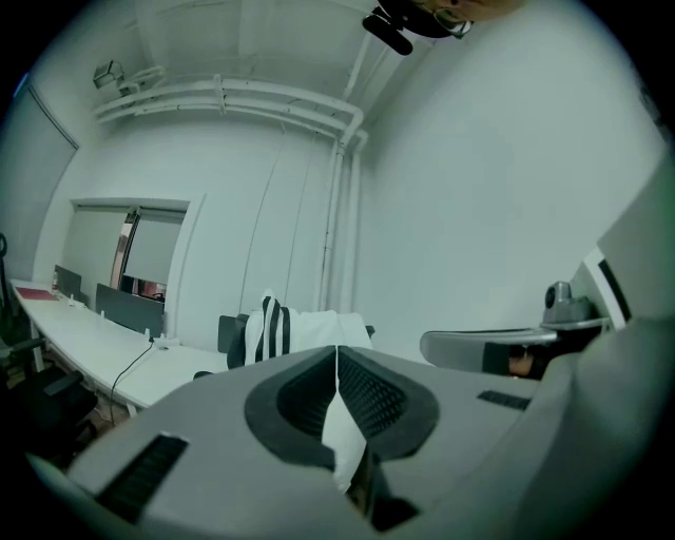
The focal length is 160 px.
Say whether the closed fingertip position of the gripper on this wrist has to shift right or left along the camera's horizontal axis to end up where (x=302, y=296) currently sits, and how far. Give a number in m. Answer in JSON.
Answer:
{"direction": "left", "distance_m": 0.274}

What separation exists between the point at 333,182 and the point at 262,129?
3.186 feet

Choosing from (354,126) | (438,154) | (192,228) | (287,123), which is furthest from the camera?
(287,123)

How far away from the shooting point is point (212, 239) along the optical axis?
95.4 centimetres

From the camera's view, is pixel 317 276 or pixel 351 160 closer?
pixel 317 276

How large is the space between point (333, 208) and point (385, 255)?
0.57 metres

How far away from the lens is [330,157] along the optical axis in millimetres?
1338

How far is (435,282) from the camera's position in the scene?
782mm

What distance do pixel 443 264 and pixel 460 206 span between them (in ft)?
1.04

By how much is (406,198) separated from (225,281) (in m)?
1.42

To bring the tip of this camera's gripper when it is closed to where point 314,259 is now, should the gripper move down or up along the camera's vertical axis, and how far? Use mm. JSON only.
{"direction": "up", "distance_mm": 121}

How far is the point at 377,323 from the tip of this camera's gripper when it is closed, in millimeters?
1173

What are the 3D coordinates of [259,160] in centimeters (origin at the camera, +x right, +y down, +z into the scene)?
(-68.7, -94.5, 115.1)

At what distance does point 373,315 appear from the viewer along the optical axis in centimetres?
124.4

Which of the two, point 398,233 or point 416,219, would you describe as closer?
point 416,219

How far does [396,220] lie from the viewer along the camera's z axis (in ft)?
3.82

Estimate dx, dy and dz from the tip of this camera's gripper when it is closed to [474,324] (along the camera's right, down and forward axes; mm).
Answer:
(574, 186, 432)

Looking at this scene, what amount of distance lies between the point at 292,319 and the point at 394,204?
4.098 ft

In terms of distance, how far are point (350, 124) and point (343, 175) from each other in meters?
0.49

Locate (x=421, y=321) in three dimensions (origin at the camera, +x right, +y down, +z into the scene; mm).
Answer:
(468, 298, 818)

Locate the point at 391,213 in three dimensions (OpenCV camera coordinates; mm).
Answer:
(433, -450, 1221)

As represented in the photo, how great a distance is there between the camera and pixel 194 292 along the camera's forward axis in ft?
2.83

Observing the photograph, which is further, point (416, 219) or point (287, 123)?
point (287, 123)

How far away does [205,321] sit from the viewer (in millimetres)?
861

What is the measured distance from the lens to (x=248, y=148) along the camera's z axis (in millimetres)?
1124

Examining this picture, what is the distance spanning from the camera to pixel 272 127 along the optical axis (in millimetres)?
1233

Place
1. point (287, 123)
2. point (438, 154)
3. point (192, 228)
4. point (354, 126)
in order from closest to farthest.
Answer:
point (438, 154) → point (192, 228) → point (354, 126) → point (287, 123)
